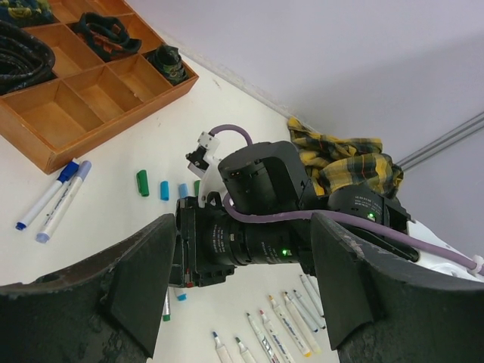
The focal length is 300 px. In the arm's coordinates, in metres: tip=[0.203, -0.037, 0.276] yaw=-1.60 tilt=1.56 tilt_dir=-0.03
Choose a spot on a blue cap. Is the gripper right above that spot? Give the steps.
Blue cap: pixel (71, 168)
Where the gripper would land: (94, 326)
Gap right in the picture ≈ -0.085 m
Gap up in the picture ≈ 0.172 m
Picture right, in the arm's axes = (cos(yaw), sin(yaw)) = (cos(-1.60), sin(-1.60)) = (-0.029, -1.000)
Picture up, in the arm's axes = (-sin(yaw), cos(yaw)) = (1.000, -0.029)
Move = gap right * picture right + gap up * picture up = -0.085 * (-0.029, -1.000) + 0.172 * (1.000, -0.029) = (0.174, 0.080) m
Goal = tip + move = (0.203, -0.037) + (0.174, 0.080) = (0.377, 0.043) m
Length of the move = sqrt(0.174^2 + 0.080^2) = 0.192 m
Lined up (within 0.02 m)? 0.192 >= 0.02, so no
